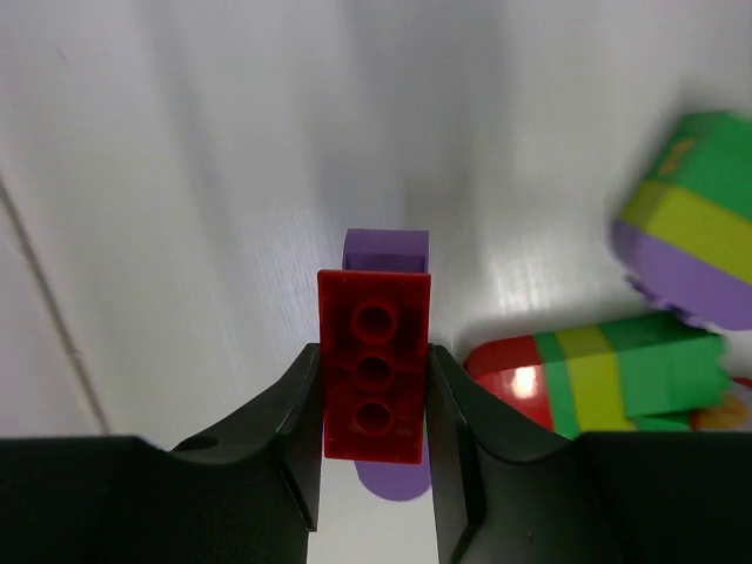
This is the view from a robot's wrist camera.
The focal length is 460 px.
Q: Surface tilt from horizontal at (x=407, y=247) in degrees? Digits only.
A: 59
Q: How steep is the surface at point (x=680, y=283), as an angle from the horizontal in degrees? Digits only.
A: 2
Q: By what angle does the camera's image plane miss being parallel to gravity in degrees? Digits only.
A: 71
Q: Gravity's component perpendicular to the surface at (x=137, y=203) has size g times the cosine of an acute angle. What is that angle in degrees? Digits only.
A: 0
